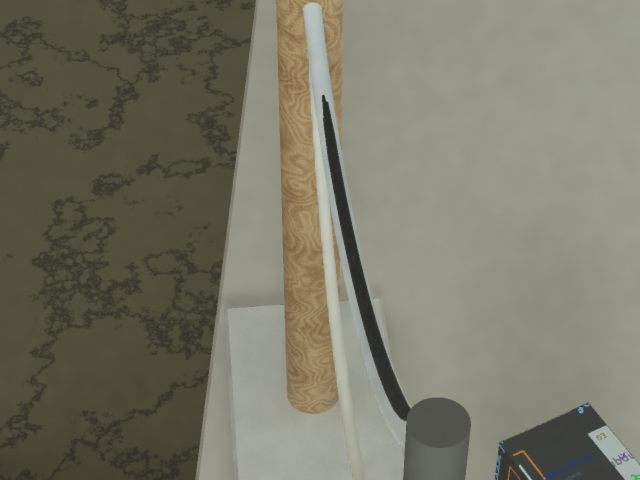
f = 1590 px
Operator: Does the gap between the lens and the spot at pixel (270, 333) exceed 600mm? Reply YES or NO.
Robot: YES.
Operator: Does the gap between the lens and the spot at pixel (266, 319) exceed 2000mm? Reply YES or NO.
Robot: NO.
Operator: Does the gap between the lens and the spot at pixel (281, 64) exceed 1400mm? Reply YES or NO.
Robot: NO.
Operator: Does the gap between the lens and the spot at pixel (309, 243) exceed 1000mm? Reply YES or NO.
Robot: NO.
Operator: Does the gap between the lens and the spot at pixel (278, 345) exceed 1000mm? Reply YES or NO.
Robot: NO.
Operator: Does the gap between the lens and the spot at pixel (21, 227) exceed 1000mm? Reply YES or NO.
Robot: YES.
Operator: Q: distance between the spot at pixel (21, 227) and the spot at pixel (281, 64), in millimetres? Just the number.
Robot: 1347
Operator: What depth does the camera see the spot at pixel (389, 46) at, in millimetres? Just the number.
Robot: 1029
